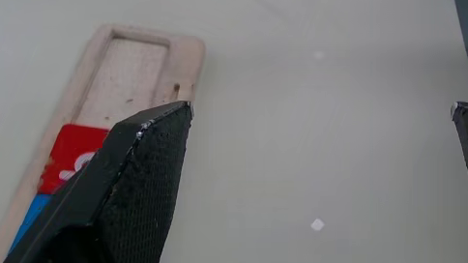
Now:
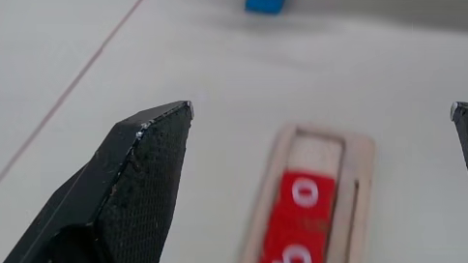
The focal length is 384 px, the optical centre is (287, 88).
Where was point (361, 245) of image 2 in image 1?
hidden
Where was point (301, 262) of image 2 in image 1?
hidden
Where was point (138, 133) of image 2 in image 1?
on the gripper
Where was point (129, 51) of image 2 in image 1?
out of view
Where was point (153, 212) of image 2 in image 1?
on the gripper
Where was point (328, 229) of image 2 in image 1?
hidden
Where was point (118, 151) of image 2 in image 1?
on the gripper
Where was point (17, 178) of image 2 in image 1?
out of view
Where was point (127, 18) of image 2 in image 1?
out of view
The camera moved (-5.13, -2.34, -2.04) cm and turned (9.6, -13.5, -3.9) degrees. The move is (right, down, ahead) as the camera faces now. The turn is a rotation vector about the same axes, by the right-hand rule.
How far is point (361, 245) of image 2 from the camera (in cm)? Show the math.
Match in image 1: hidden, so can't triangulate
Depth by eye ≈ 19.2 cm
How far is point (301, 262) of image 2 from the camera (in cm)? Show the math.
Match in image 1: hidden, so can't triangulate
Depth by eye ≈ 18.2 cm
